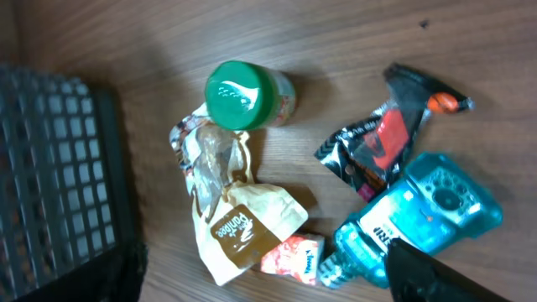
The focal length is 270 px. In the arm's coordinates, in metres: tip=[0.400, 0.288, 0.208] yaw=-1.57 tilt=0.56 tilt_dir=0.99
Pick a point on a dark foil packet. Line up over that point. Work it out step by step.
Dark foil packet: at (364, 152)
Going straight down, the gripper lands at: (361, 162)
Error right in the image ≈ 0.003 m
Error up in the image ≈ 0.011 m
Image right, in the arm's axes = (cos(yaw), sin(yaw)) = (cos(-1.57), sin(-1.57)) = (0.001, -1.000)
Image up, in the arm's axes = (-sin(yaw), cos(yaw)) = (1.000, 0.001)
Move = error right × image right + error up × image up = 0.003 × (0.001, -1.000) + 0.011 × (1.000, 0.001) = (0.011, -0.003) m
Target = tip + move = (0.400, 0.288) + (0.011, -0.003) = (0.411, 0.285) m
Distance to move = √(0.011² + (-0.003)²) = 0.011 m
Lined up already (within 0.02 m)? 0.011 < 0.02, so yes
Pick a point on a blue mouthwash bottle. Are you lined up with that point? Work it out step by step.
Blue mouthwash bottle: at (435, 209)
Going straight down, the gripper lands at: (361, 162)
Error right in the image ≈ 0.065 m
Error up in the image ≈ -0.031 m
Image right, in the arm's axes = (cos(yaw), sin(yaw)) = (cos(-1.57), sin(-1.57)) = (0.001, -1.000)
Image up, in the arm's axes = (-sin(yaw), cos(yaw)) = (1.000, 0.001)
Move = error right × image right + error up × image up = 0.065 × (0.001, -1.000) + (-0.031) × (1.000, 0.001) = (-0.031, -0.065) m
Target = tip + move = (0.400, 0.288) + (-0.031, -0.065) = (0.369, 0.223) m
Distance to move = √((-0.031)² + (-0.065)²) = 0.072 m
Lined up (within 0.02 m)? 0.072 ≥ 0.02, so no
